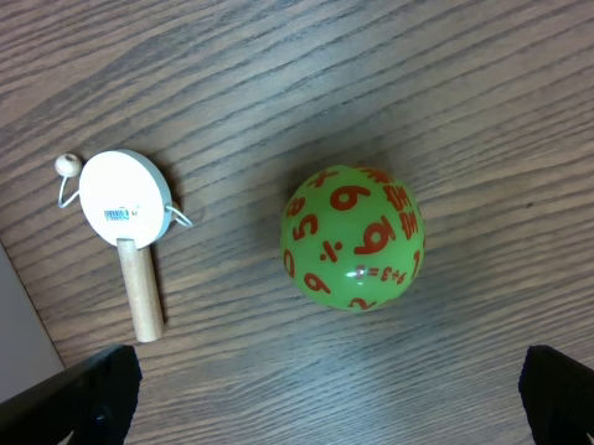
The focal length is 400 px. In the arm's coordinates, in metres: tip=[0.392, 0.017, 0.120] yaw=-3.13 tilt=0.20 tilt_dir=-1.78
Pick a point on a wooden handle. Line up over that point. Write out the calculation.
Wooden handle: at (135, 258)
Where the gripper would land: (317, 272)
Error right in the image ≈ -0.092 m
Error up in the image ≈ -0.011 m (as if seen from straight overhead; perspective puts the point's pixel above the landing spot)
Image right, in the arm's axes = (cos(yaw), sin(yaw)) = (cos(-3.13), sin(-3.13)) = (-1.000, -0.012)
Image up, in the arm's axes = (-sin(yaw), cos(yaw)) = (0.012, -1.000)
Move = error right * image right + error up * image up = -0.092 * (-1.000, -0.012) + (-0.011) * (0.012, -1.000) = (0.092, 0.012) m
New position = tip + move = (0.392, 0.017) + (0.092, 0.012) = (0.484, 0.029) m
Length of the move = sqrt(0.092^2 + 0.012^2) = 0.093 m
Lined up before moving (within 0.02 m)? 0.093 >= 0.02, so no
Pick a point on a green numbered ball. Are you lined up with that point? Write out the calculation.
Green numbered ball: at (354, 223)
Where the gripper would land: (317, 272)
Error right in the image ≈ 0.013 m
Error up in the image ≈ 0.020 m
Image right, in the arm's axes = (cos(yaw), sin(yaw)) = (cos(-3.13), sin(-3.13)) = (-1.000, -0.012)
Image up, in the arm's axes = (-sin(yaw), cos(yaw)) = (0.012, -1.000)
Move = error right * image right + error up * image up = 0.013 * (-1.000, -0.012) + 0.020 * (0.012, -1.000) = (-0.013, -0.020) m
New position = tip + move = (0.392, 0.017) + (-0.013, -0.020) = (0.379, -0.003) m
Length of the move = sqrt((-0.013)^2 + (-0.020)^2) = 0.024 m
Lined up (within 0.02 m)? 0.024 >= 0.02, so no
